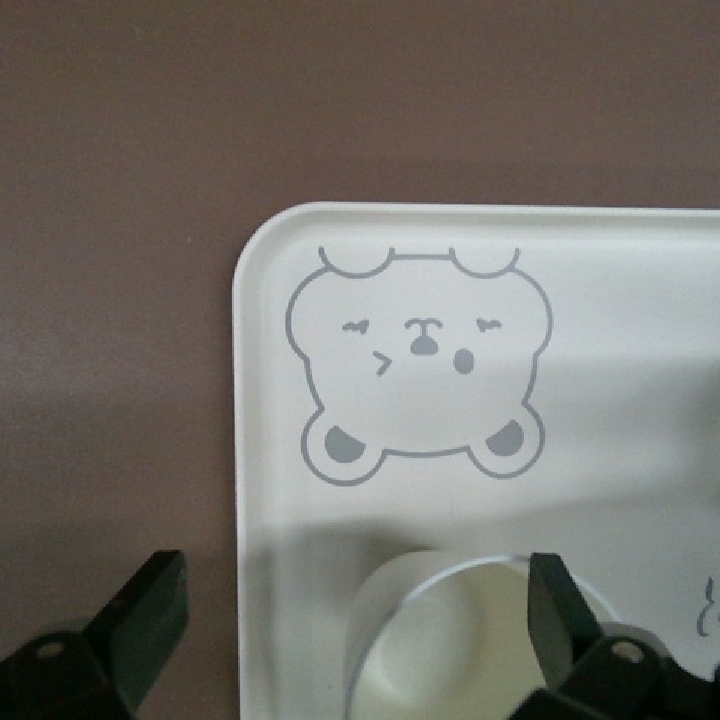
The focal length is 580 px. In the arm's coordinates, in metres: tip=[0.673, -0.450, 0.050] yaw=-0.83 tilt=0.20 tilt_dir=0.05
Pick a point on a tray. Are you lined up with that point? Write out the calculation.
Tray: at (473, 381)
Spot straight below the gripper: (347, 542)
Error right in the picture ≈ 0.049 m
Error up in the picture ≈ 0.060 m
Picture right, in the arm's axes = (cos(yaw), sin(yaw)) = (cos(-0.83), sin(-0.83)) = (0.675, -0.738)
Picture up, in the arm's axes = (-sin(yaw), cos(yaw)) = (0.738, 0.675)
Move = error right × picture right + error up × picture up = 0.049 × (0.675, -0.738) + 0.060 × (0.738, 0.675) = (0.077, 0.004) m
New position = tip + move = (0.673, -0.450) + (0.077, 0.004) = (0.750, -0.446) m
Length of the move = √(0.077² + 0.004²) = 0.077 m
Lined up (within 0.02 m)? 0.077 ≥ 0.02, so no
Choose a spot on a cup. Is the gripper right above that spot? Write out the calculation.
Cup: at (440, 648)
Spot straight below the gripper: (347, 542)
Error right in the picture ≈ 0.034 m
Error up in the picture ≈ -0.040 m
Picture right, in the arm's axes = (cos(yaw), sin(yaw)) = (cos(-0.83), sin(-0.83)) = (0.675, -0.738)
Picture up, in the arm's axes = (-sin(yaw), cos(yaw)) = (0.738, 0.675)
Move = error right × picture right + error up × picture up = 0.034 × (0.675, -0.738) + (-0.040) × (0.738, 0.675) = (-0.007, -0.052) m
New position = tip + move = (0.673, -0.450) + (-0.007, -0.052) = (0.666, -0.502) m
Length of the move = √((-0.007)² + (-0.052)²) = 0.052 m
Lined up (within 0.02 m)? 0.052 ≥ 0.02, so no
